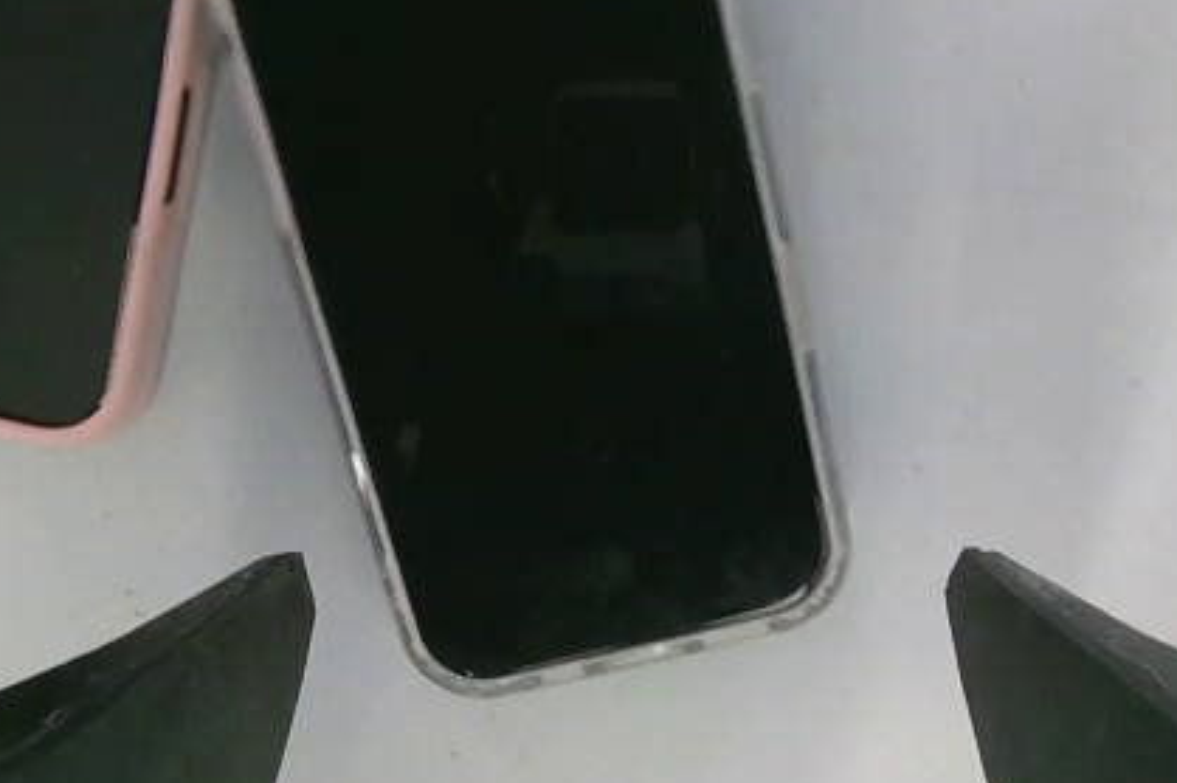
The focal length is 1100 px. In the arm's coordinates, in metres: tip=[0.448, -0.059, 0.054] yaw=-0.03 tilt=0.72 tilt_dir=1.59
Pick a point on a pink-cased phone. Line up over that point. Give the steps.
Pink-cased phone: pixel (184, 91)
Going straight down, the gripper lands at: (638, 504)
Offset right in the image ~ -0.070 m
Offset up in the image ~ 0.066 m
Image right, in the arm's axes = (cos(yaw), sin(yaw)) = (cos(-0.03), sin(-0.03)) = (1.000, -0.030)
Image up, in the arm's axes = (-sin(yaw), cos(yaw)) = (0.030, 1.000)
Move = offset right * image right + offset up * image up = -0.070 * (1.000, -0.030) + 0.066 * (0.030, 1.000) = (-0.068, 0.068) m
Target = tip + move = (0.448, -0.059) + (-0.068, 0.068) = (0.380, 0.009) m
Length of the move = sqrt((-0.068)**2 + 0.068**2) = 0.096 m
Lined up already (within 0.02 m)? 0.096 >= 0.02, so no
